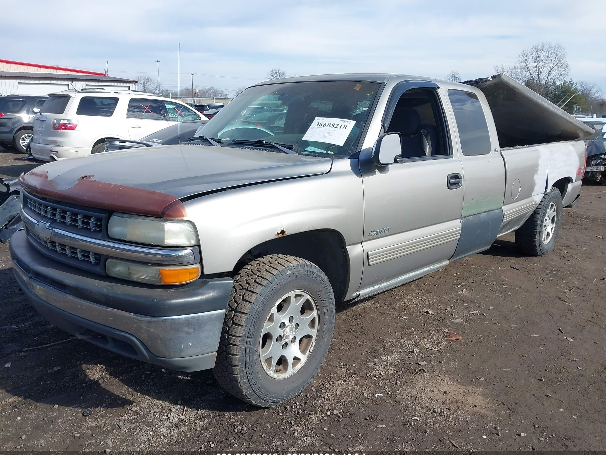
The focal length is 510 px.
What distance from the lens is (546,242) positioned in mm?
6019

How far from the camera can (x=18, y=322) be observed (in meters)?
3.86

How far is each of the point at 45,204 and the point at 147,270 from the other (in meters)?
0.89

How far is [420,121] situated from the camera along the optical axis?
4393mm

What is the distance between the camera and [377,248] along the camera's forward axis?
3.42 meters

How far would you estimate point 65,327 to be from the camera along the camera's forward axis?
8.78 feet

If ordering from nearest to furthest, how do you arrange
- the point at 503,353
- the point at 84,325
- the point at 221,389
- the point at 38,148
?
the point at 84,325 < the point at 221,389 < the point at 503,353 < the point at 38,148

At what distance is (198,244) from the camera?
7.84 ft

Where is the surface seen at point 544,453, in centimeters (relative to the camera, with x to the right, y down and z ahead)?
(122, 114, 257)

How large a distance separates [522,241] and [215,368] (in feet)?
14.6

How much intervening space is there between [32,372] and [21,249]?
79cm

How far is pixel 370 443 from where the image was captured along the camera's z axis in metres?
2.60

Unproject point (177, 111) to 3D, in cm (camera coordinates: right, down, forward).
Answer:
(-282, -258, 1137)

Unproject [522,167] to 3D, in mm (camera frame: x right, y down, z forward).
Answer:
(2128, -579, 4948)

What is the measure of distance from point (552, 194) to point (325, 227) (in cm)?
384

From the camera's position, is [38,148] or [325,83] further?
[38,148]

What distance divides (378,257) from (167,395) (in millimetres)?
1590

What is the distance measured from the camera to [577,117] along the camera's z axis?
18615mm

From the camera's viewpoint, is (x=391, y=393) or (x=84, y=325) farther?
(x=391, y=393)

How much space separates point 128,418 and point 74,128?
8682 millimetres

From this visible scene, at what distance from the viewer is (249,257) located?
288 centimetres

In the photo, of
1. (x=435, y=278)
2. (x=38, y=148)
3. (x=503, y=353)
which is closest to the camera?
(x=503, y=353)

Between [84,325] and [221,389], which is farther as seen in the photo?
[221,389]
